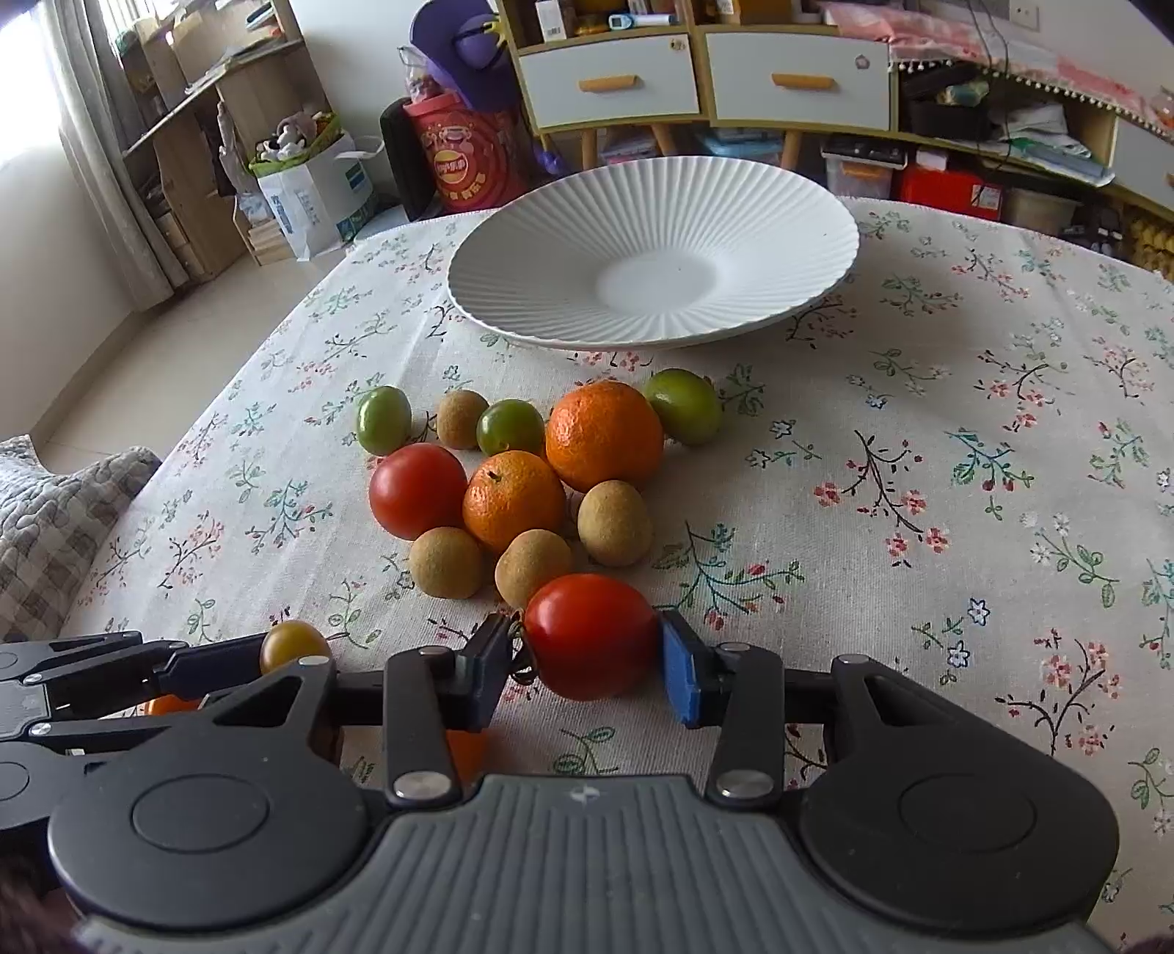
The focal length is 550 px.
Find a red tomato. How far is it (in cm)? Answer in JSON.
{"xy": [589, 634], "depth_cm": 14.0}
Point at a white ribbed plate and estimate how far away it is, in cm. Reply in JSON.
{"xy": [770, 220], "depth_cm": 25.9}
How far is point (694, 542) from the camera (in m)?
0.180
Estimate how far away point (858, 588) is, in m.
0.158
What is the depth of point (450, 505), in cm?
18.9
